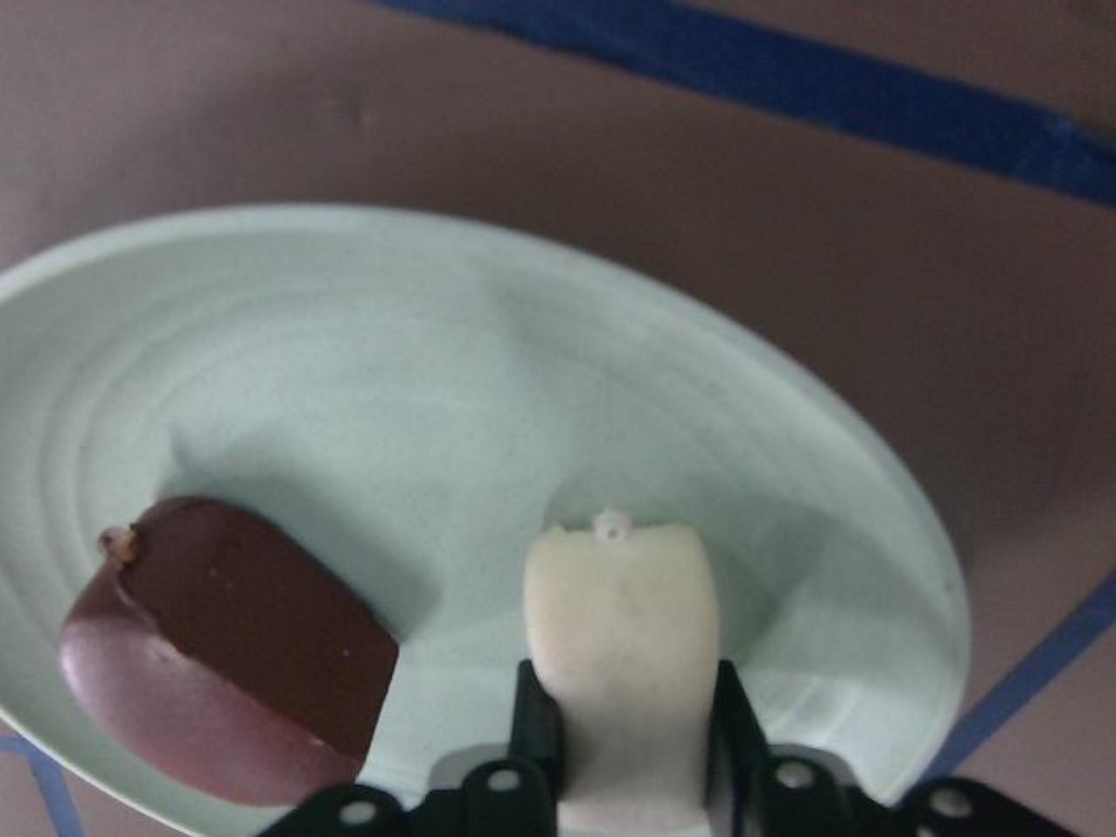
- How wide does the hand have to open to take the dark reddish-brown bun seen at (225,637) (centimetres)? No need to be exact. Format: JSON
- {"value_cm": 6}
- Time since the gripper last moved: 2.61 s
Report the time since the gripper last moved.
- 2.61 s
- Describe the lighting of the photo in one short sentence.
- The lighting is fairly dim, with soft shadows on the dish.
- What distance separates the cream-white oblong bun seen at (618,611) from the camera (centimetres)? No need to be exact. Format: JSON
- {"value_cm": 14}
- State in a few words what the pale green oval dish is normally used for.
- Holding or serving food
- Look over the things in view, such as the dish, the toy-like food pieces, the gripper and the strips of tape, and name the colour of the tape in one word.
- Blue
